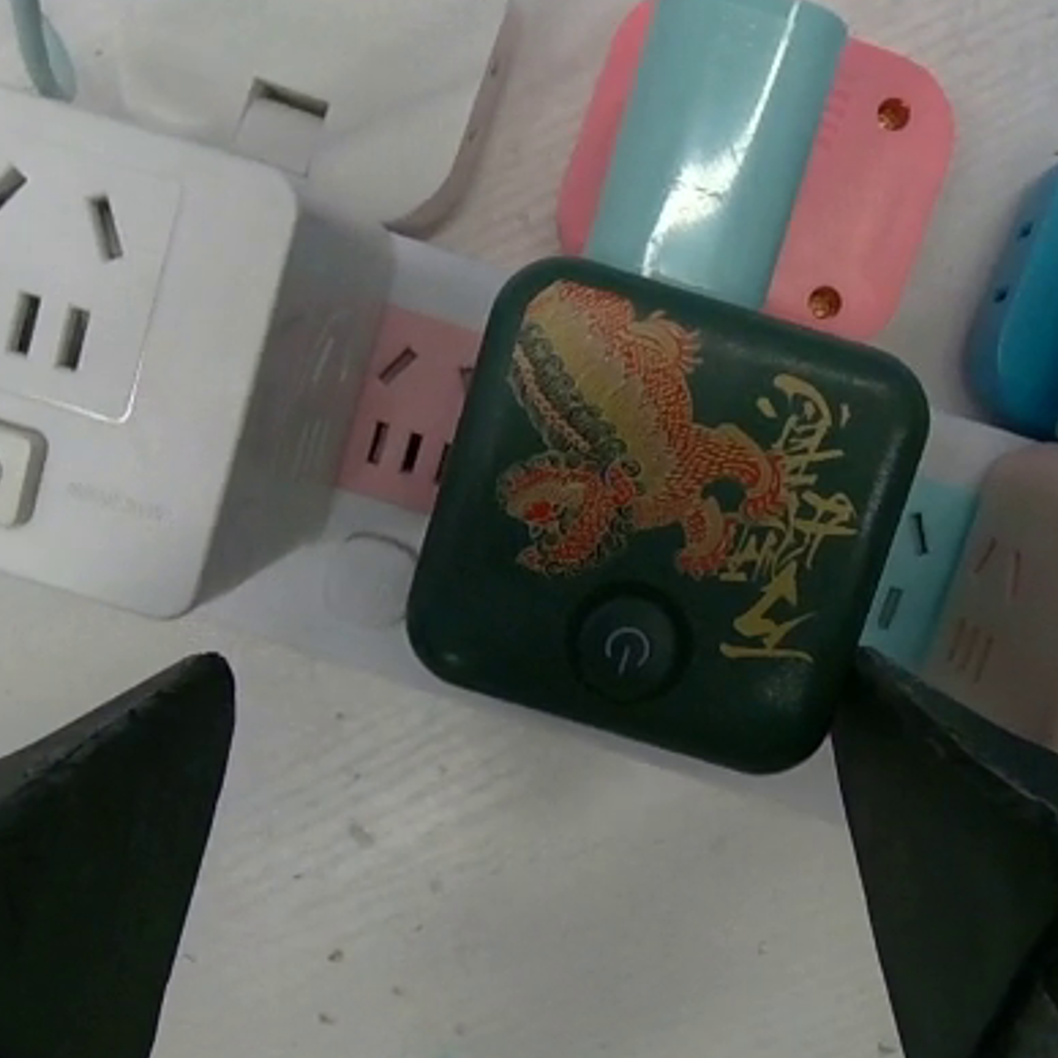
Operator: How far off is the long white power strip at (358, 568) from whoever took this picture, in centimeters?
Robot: Roughly 22.3 centimeters.
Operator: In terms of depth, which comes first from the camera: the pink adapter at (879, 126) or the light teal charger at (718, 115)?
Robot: The light teal charger is nearer the lens.
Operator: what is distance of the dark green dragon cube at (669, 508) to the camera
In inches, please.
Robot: Its depth is about 5.1 inches.
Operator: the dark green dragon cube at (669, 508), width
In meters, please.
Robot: My estimate is 0.055 meters.
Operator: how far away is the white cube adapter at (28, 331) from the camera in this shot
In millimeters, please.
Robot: 129 millimeters, roughly.
